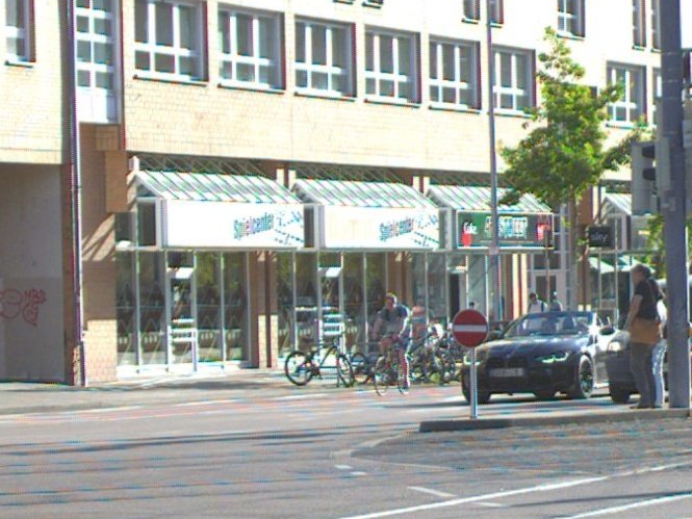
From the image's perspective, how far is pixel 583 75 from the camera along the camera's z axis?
7955 centimetres

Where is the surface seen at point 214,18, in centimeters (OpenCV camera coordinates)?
(-277, -506, 7570)

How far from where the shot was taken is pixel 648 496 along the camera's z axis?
2253cm

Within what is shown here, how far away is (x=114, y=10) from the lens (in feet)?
240

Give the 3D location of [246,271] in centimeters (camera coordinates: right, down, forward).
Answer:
(-219, 28, 7856)

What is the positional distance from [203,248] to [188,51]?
4.59m

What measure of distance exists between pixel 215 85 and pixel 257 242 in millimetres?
5135

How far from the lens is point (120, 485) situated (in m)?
23.9

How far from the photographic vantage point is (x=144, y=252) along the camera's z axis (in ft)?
242

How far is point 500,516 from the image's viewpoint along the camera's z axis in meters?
20.7

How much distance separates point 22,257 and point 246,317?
28.3 ft

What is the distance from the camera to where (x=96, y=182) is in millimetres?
70721

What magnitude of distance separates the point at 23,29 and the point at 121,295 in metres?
7.15

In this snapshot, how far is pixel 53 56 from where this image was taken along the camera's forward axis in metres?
69.0

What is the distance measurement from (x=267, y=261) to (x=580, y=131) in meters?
7.52

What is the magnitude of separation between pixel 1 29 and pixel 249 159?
33.1 feet

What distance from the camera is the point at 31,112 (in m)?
68.1

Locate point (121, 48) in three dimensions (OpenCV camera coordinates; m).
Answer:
(-4.51, -4.20, 71.76)
